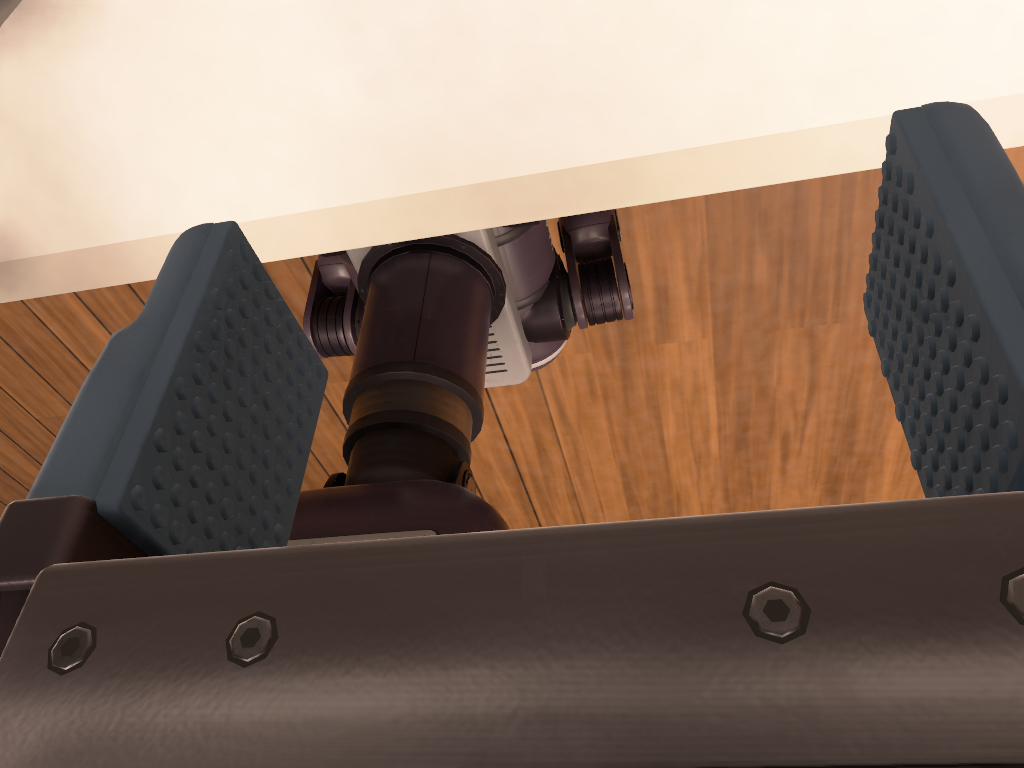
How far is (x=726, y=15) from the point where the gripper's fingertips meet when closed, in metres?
0.36

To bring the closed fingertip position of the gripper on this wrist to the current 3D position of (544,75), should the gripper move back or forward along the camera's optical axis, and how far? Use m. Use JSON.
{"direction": "forward", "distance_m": 0.326}

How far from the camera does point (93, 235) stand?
22.14 inches

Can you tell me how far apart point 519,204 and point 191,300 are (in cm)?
42.9

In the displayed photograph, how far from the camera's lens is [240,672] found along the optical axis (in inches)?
2.65

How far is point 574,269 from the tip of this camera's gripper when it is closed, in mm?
1052

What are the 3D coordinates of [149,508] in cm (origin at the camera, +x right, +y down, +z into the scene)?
(-4.4, 1.5, 9.8)

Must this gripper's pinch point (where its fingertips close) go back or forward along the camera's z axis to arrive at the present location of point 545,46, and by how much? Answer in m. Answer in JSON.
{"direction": "forward", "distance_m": 0.313}

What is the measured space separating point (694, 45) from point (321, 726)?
0.45 m

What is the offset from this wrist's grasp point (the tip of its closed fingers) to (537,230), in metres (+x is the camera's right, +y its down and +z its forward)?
(0.027, -0.188, 0.961)

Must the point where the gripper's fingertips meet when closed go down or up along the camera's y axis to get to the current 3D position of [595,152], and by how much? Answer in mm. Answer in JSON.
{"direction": "up", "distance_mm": 122}

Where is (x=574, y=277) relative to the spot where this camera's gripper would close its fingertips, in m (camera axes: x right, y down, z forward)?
(0.082, -0.134, 1.033)

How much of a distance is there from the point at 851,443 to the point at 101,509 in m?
2.44

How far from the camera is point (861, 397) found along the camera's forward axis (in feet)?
7.04

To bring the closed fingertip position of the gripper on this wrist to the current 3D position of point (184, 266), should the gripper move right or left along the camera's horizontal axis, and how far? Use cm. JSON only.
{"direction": "left", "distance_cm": 5.6}

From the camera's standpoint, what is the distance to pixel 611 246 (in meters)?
1.18

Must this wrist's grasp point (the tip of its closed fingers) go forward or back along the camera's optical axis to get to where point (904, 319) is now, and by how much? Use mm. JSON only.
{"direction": "back", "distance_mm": 21}

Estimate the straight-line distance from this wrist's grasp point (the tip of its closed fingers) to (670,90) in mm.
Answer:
371

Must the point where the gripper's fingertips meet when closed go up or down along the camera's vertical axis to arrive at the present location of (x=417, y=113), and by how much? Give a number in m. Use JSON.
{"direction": "up", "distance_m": 0.141}

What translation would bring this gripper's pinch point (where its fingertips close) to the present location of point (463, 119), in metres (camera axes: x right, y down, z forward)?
(-0.037, -0.138, 0.350)
